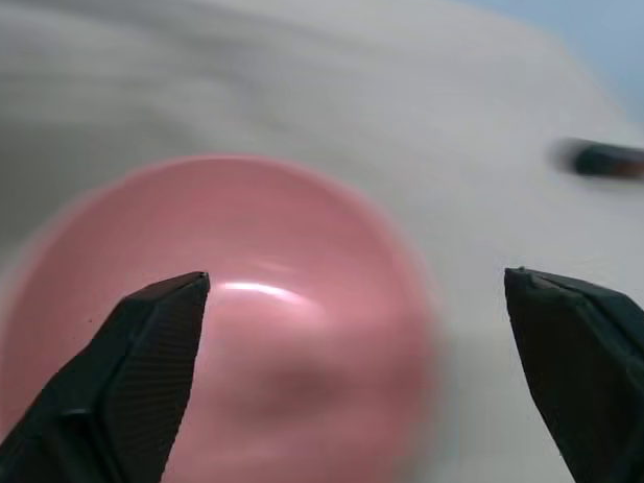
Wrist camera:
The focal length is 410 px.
1. Which is nearer to the camera, would you say: the surface at (299, 280) or the surface at (135, 393)?
surface at (135, 393)
2. Which is nearer to the camera, would you say: the surface at (148, 364) or the surface at (336, 335)?
surface at (148, 364)
3. Which is nearer to the camera, would you say: the surface at (529, 292) or the surface at (141, 335)?
surface at (141, 335)
4. Please report the distance between the lens and the surface at (513, 321). Use centimetres. Number only.
9.6
5. Distance between the surface at (513, 321) and the surface at (148, 364) please
Use centimetres. Number only.
7.8
